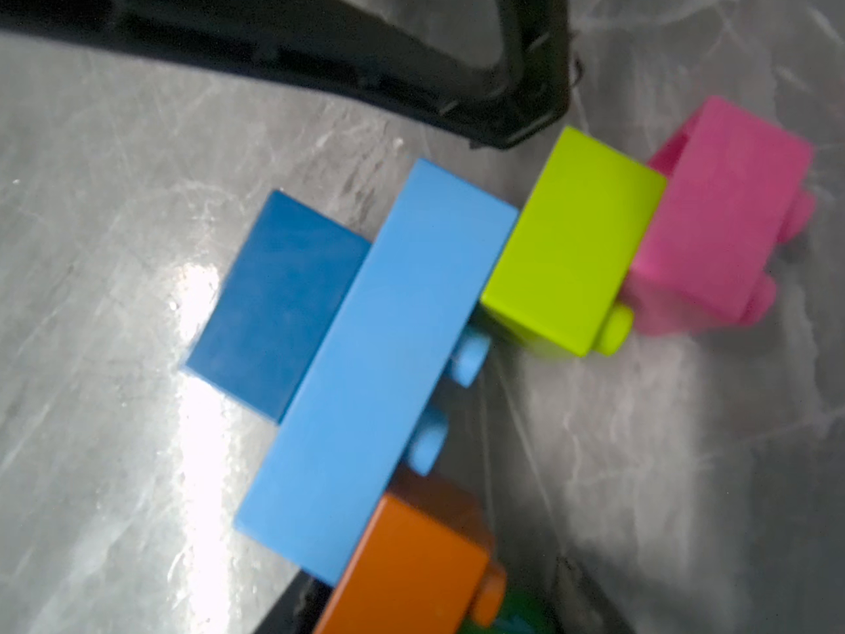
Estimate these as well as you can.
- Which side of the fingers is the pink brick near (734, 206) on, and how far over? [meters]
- Close to 0.046 m right.
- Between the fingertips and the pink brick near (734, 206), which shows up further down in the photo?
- In the photo, the fingertips appear further down.
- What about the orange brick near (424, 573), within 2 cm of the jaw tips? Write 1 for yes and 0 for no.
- 0
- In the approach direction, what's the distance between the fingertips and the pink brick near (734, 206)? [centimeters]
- Approx. 0.7 cm.
